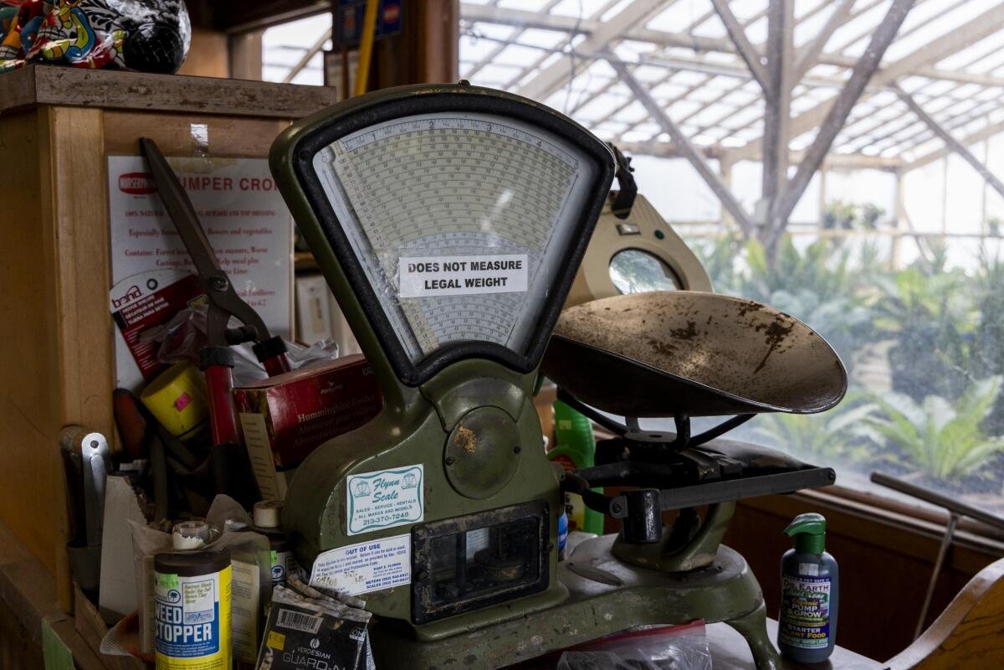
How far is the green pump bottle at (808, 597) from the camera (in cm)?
111.4
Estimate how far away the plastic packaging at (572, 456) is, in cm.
147.9
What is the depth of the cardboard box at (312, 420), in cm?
104.4
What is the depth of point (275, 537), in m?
0.89
